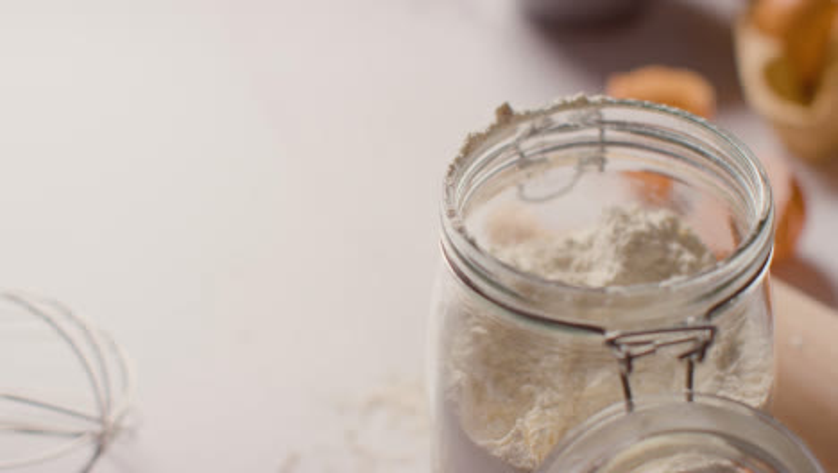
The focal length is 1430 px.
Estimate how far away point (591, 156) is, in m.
0.502
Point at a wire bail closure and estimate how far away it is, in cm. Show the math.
Location: (656, 343)
Endpoints: (618, 359), (715, 337)
Size in the image = √((715 - 618)² + (359 - 337)²) = 99 px
Actual size ≈ 2.9 cm
Depth = focal length · actual size / size in the image = 1430 · 2.9 / 99 = 41.9 cm
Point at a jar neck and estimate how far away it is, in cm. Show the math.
Location: (604, 298)
Endpoints: (443, 205), (772, 223)
Size in the image = √((772 - 443)² + (223 - 205)²) = 329 px
Actual size ≈ 10.1 cm
Depth = focal length · actual size / size in the image = 1430 · 10.1 / 329 = 43.9 cm
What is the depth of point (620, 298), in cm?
40.3
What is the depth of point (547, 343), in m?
0.430
